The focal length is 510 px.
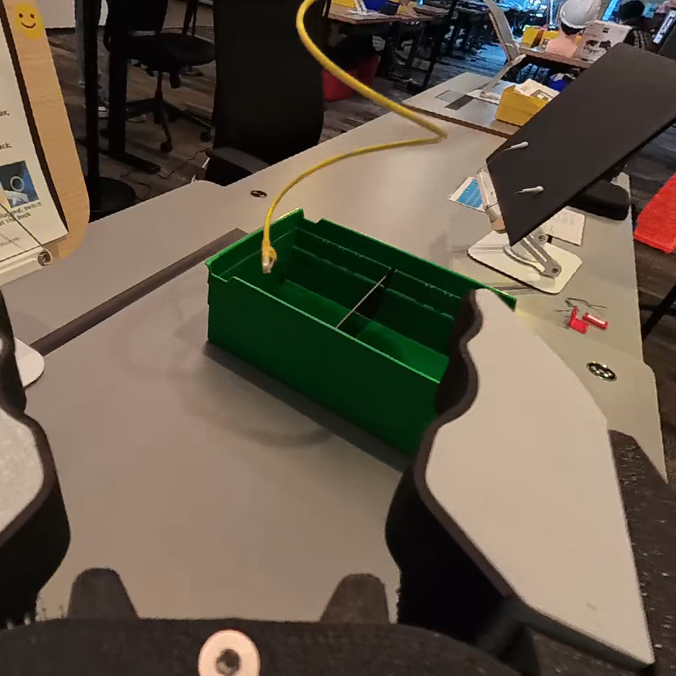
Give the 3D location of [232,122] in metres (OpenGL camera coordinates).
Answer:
(-0.317, 0.635, -1.415)

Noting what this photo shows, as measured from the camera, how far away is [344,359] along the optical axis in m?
0.486

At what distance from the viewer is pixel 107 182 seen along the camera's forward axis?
215.0 centimetres

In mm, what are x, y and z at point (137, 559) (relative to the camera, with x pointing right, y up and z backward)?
(-147, -159, -352)

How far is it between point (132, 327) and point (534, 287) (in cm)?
71.2

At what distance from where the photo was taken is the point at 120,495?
38.4 cm

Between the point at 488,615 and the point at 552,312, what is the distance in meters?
0.908

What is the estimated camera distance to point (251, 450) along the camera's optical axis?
462mm

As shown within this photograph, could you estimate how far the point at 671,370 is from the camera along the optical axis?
2.285 metres

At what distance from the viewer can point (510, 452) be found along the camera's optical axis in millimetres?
86

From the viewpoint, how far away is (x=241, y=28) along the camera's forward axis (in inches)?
53.03

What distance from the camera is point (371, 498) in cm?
46.6

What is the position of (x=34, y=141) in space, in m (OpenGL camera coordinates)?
(-0.243, 0.158, -0.357)

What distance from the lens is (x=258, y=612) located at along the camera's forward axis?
0.358 metres
